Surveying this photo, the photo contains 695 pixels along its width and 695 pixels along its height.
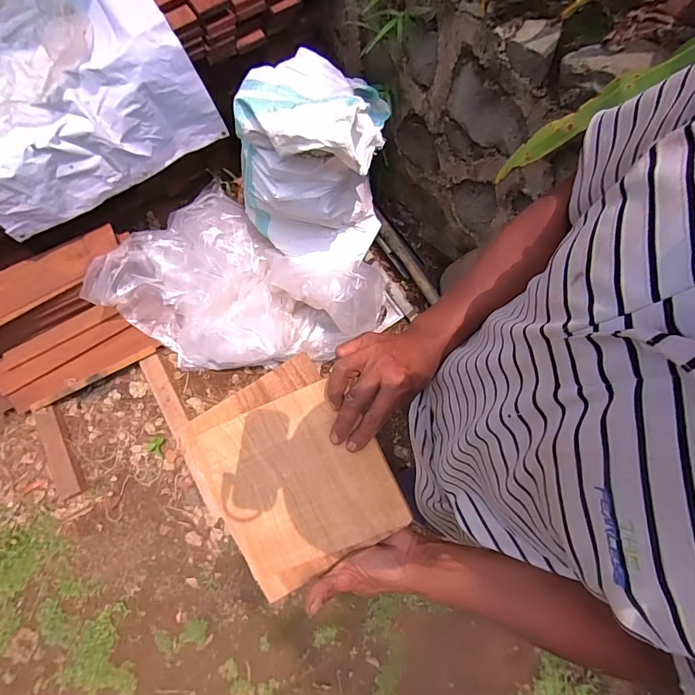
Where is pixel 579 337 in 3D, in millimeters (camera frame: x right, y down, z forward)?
(134, -6, 229)

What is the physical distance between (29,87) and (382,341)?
1.18m

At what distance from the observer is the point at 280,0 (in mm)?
1026

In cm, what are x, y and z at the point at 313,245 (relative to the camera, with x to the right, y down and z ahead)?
(-11.3, -33.5, 130.2)

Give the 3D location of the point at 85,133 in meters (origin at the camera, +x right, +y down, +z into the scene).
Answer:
(-0.680, -0.555, 1.029)

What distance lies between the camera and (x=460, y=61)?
0.91m

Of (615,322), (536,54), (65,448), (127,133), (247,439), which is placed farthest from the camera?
(65,448)

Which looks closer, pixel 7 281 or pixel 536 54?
pixel 536 54

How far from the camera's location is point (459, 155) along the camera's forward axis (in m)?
1.10

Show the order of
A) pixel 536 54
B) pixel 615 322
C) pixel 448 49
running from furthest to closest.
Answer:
pixel 448 49 → pixel 536 54 → pixel 615 322

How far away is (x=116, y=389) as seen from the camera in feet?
4.56

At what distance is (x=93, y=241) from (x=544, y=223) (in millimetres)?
1327

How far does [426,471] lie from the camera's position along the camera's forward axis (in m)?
0.57

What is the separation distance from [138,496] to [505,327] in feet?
4.57

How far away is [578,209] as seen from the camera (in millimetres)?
391

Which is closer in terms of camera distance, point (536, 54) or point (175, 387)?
point (536, 54)

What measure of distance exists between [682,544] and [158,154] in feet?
4.62

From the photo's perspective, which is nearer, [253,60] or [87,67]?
[87,67]

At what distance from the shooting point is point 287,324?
55.43 inches

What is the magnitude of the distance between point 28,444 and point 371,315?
1225mm

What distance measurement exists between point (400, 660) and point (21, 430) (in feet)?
4.72

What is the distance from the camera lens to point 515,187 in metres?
1.00

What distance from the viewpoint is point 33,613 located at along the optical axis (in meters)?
1.22
